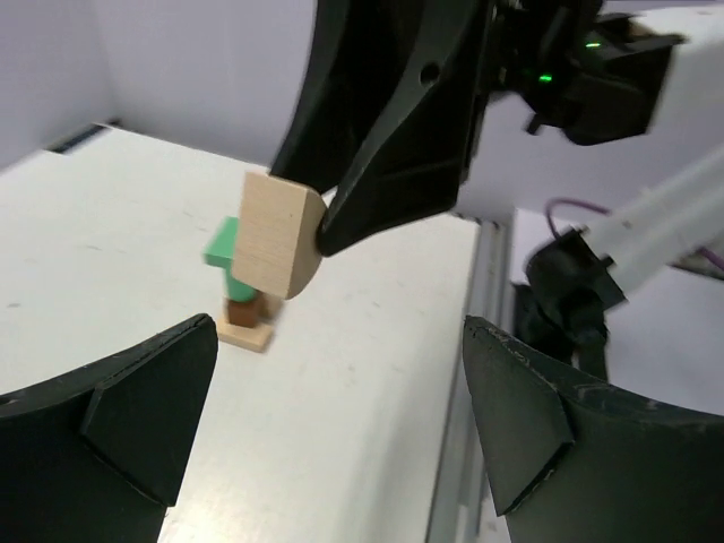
Tell me how far it is between the round-edged tan block at <277, 232> and point <62, 236>. Answer in cm. Number only.
53.6
Where in the image can you see the table?
<92, 226>
Does the camera see point <552, 187> at a greater distance than the wood block tower? Answer yes or no.
Yes.
How far back from the lens is point <608, 196>? Answer in cm. Number only.
67.6
